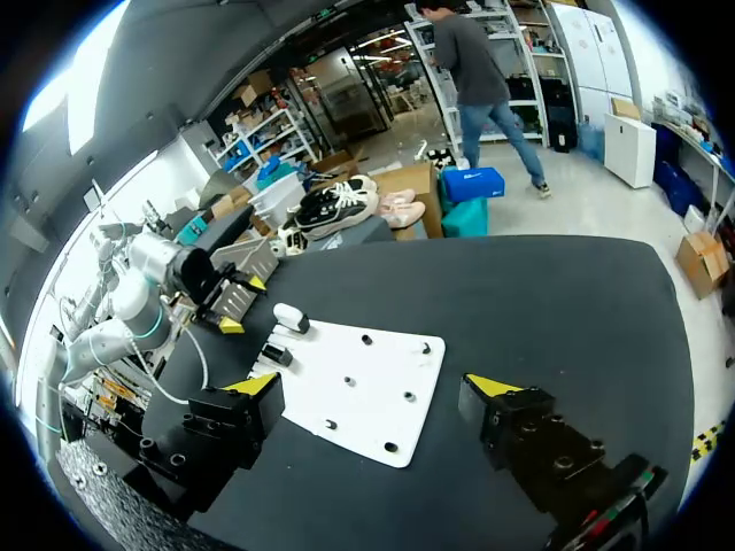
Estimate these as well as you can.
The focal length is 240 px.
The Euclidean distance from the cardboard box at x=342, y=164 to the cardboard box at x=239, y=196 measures 123.9 cm.
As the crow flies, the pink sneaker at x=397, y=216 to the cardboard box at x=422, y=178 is 40.3 cm.
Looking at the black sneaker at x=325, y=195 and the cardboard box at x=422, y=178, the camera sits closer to the black sneaker.
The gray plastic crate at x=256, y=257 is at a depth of 53.3 cm.
